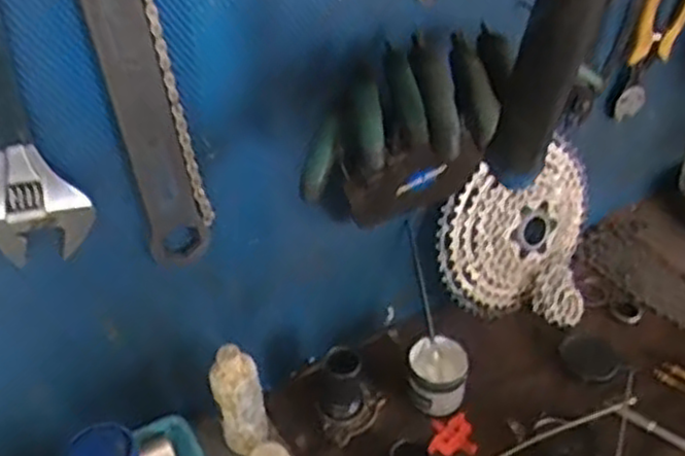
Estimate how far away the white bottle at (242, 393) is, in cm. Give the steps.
Edges: (224, 344), (252, 449)
Actual size ≈ 9.3 cm
Apparent size = √((252 − 224)² + (449 − 344)²) = 109 px
Focal length ≈ 740 px
Distance = focal length × actual size / apparent size = 740 × 9.3 / 109 = 63.1 cm
